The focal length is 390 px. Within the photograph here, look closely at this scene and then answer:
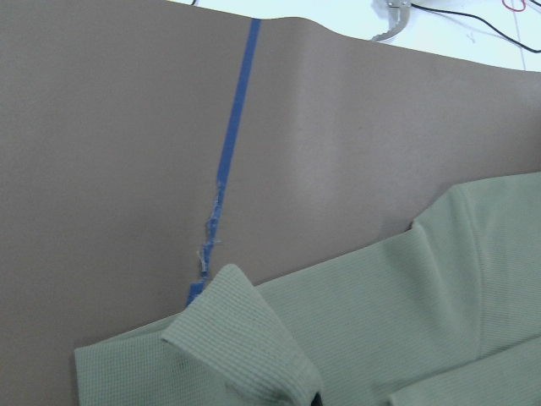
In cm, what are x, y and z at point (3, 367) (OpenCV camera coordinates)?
(-18.1, 11.0, 26.4)

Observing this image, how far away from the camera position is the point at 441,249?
34.0 centimetres

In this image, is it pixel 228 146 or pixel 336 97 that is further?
pixel 336 97

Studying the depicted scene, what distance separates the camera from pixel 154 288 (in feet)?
0.976

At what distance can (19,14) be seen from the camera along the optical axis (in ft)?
1.263

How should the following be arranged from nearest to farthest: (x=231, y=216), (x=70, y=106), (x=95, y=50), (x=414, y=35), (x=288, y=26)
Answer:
(x=231, y=216)
(x=70, y=106)
(x=95, y=50)
(x=288, y=26)
(x=414, y=35)

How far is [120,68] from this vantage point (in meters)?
0.374

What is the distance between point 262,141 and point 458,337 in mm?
231

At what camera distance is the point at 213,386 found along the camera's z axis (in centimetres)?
27.5

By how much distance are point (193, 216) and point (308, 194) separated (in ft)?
0.332

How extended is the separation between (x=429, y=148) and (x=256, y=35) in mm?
212

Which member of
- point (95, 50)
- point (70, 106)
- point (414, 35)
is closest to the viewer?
point (70, 106)

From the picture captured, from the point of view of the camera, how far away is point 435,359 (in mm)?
303

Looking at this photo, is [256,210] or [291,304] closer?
[291,304]

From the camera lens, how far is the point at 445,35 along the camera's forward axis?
1.991 feet

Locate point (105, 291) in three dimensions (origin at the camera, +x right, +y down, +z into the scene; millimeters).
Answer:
(-123, 64, 292)

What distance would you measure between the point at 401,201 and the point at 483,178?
92 mm

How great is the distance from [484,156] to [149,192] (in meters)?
0.320

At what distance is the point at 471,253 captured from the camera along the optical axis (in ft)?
1.122

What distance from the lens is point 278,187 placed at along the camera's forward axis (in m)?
0.345

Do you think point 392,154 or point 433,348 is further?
point 392,154

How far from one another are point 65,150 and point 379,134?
0.284 meters

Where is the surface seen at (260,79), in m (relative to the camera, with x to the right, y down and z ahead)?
(-0.010, -0.124, 0.390)
